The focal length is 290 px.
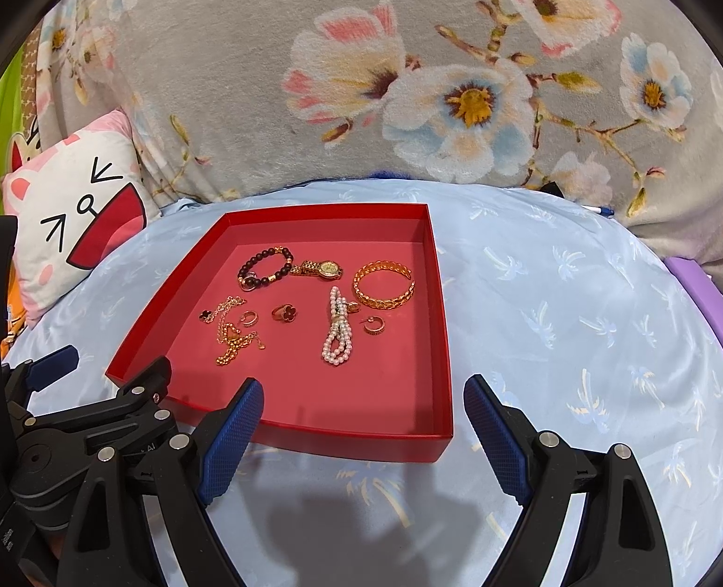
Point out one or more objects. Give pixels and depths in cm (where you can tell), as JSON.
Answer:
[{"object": "tangled gold chain", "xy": [229, 334]}, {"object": "cat-face pillow", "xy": [68, 229]}, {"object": "pearl bracelet", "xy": [338, 333]}, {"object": "red tray", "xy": [444, 345], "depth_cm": 15.8}, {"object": "light blue bedsheet", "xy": [572, 318], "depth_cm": 22.6}, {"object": "gold watch", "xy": [318, 269], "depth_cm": 28.2}]

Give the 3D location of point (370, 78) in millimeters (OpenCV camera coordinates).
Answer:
(11, -290, 310)

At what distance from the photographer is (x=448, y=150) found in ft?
1.241

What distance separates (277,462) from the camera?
15.3 centimetres

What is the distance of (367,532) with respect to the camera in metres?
0.119

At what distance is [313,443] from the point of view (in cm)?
13.9

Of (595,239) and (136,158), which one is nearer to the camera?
(595,239)

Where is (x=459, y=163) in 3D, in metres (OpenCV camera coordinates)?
(0.148, -0.200, 0.392)

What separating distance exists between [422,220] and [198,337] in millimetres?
257

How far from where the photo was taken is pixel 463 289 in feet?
0.845

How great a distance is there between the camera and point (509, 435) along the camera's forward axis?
0.069 meters

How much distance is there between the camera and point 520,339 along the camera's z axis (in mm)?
211

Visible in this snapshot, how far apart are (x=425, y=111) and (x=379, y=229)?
195 mm

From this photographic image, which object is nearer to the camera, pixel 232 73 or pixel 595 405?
pixel 595 405

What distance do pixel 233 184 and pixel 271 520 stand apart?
51.7 centimetres

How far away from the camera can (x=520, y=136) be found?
328mm

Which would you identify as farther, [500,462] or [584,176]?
[584,176]
